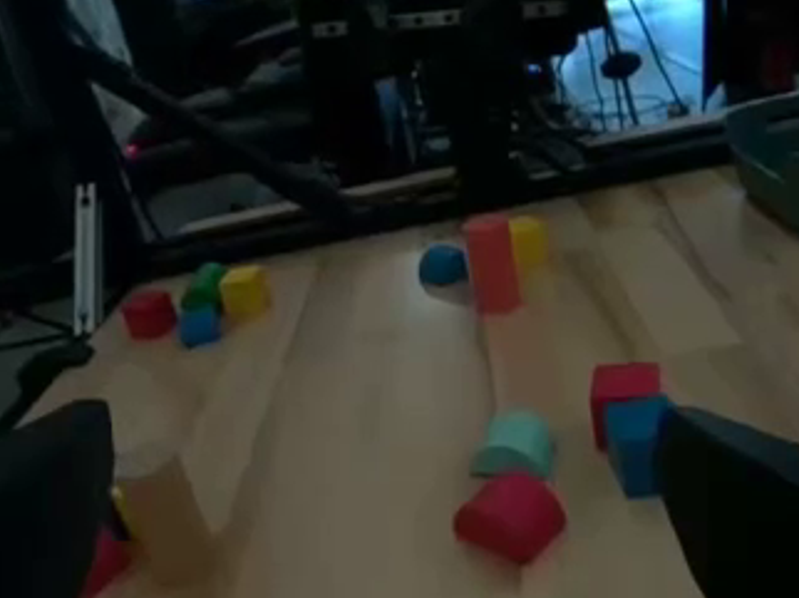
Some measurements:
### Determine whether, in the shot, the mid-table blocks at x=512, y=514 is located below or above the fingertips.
below

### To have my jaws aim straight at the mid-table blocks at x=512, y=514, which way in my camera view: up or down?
down

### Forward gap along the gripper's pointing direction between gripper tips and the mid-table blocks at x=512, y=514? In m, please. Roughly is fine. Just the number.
0.18

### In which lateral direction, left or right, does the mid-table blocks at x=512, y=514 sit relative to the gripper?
right

